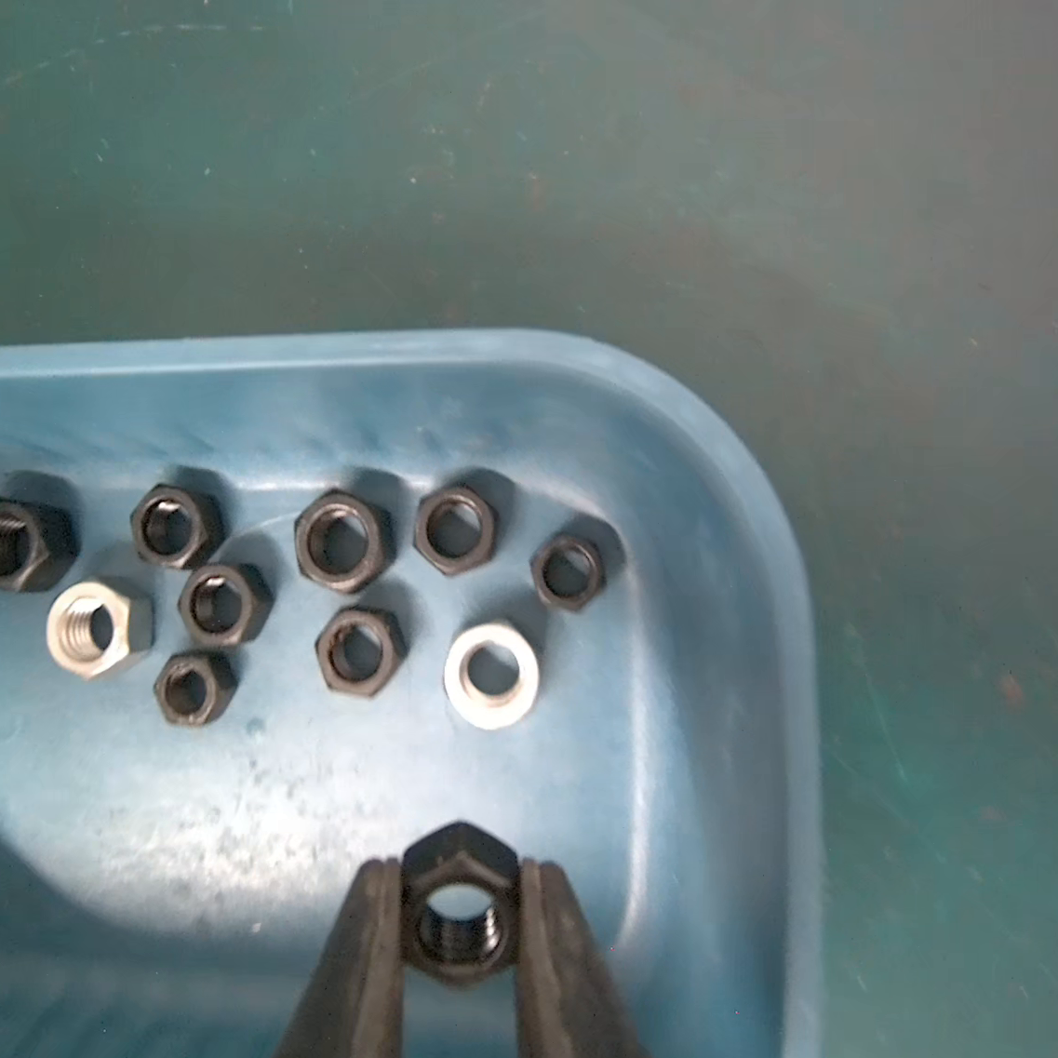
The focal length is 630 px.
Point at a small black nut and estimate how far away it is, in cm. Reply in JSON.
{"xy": [176, 525], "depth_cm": 18.1}
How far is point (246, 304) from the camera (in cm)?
19.0
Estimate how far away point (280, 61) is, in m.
0.193
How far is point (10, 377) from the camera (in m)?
0.119
